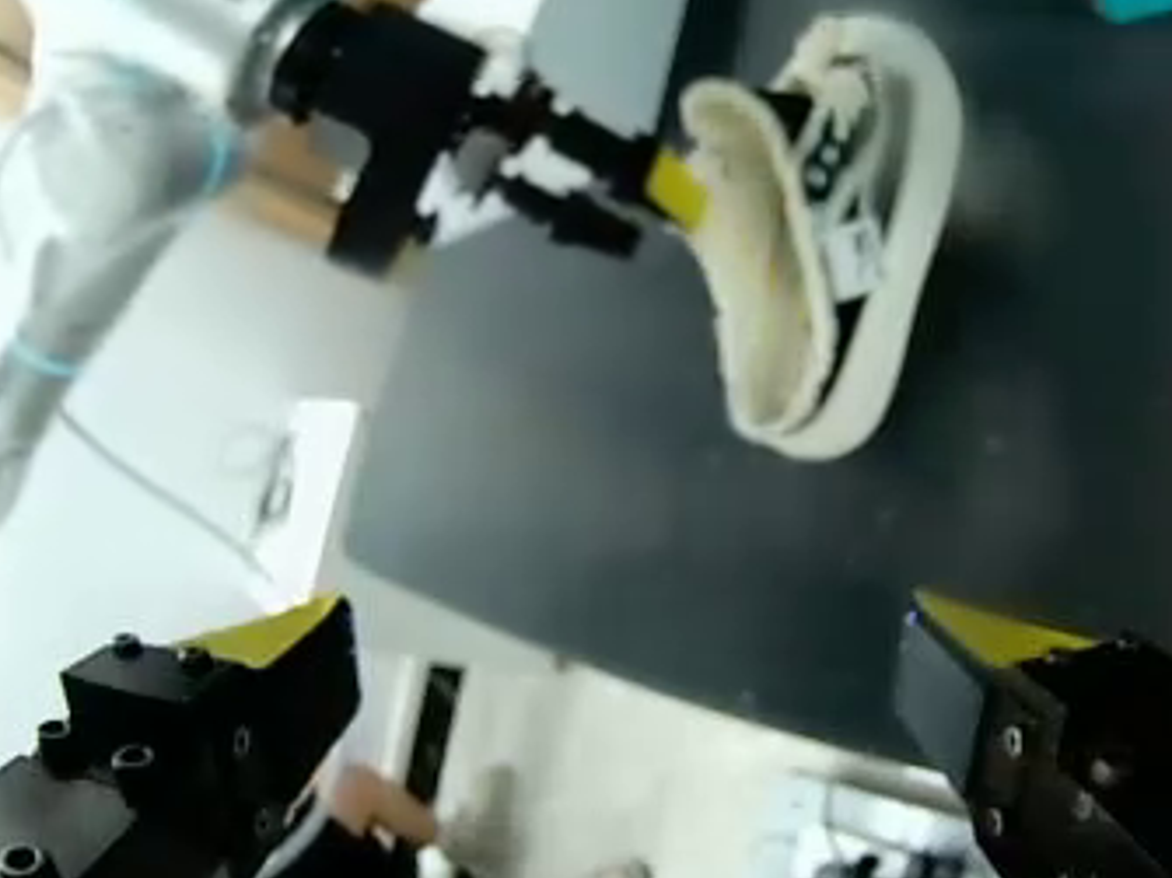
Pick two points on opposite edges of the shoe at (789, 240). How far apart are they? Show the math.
Real size ≈ 13.2 cm
Opposite edges: (691, 246), (939, 232)
Size in pixels = √((939 - 691)² + (246 - 232)²) = 248 px
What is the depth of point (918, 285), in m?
0.366
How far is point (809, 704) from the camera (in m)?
0.330
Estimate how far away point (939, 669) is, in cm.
9.2
